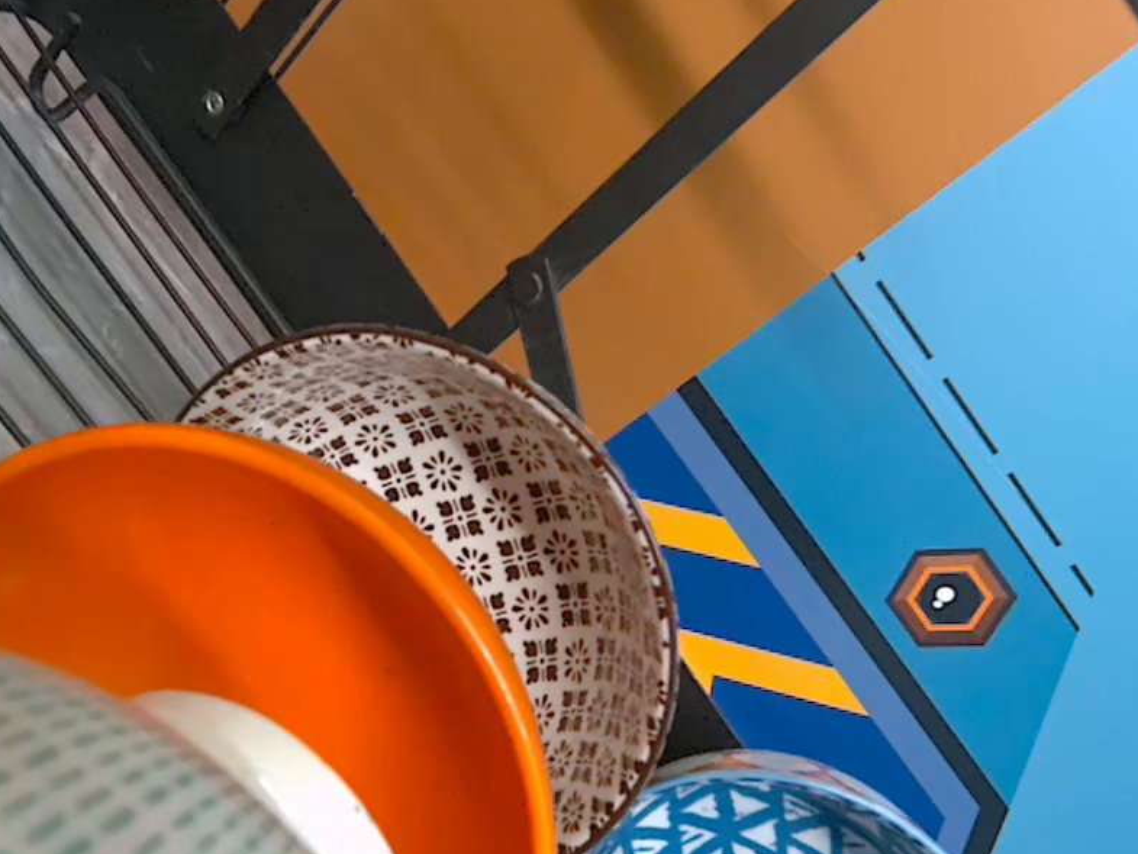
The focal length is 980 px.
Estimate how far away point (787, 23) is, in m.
0.21
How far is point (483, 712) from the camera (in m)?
0.15
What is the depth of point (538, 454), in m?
0.19
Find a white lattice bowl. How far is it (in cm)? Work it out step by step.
Location: (393, 405)
Opposite edges: (306, 333), (662, 746)
Apparent size = √((662 − 306)² + (746 − 333)²) = 545 px
True size ≈ 9.7 cm
Depth = focal length × true size ÷ apparent size = 980 × 9.7 ÷ 545 = 17.4 cm
